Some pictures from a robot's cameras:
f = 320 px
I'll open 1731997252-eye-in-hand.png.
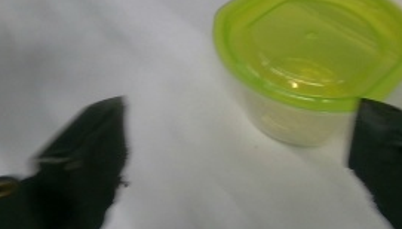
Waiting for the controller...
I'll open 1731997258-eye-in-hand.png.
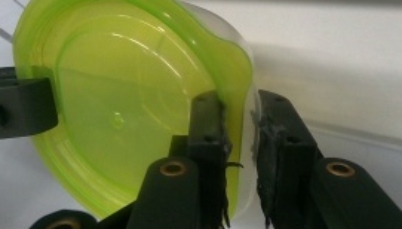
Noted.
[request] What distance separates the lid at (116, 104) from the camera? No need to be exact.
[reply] 5 inches
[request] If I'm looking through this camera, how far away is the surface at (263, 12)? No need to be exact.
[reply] 8 inches
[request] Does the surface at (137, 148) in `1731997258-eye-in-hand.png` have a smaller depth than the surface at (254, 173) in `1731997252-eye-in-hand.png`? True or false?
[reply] true
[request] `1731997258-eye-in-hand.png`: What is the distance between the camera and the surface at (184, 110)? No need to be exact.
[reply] 4 inches
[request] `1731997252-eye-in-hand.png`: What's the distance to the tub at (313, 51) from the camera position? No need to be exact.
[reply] 7 inches
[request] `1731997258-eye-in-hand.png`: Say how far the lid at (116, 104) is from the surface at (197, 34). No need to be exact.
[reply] 2 inches
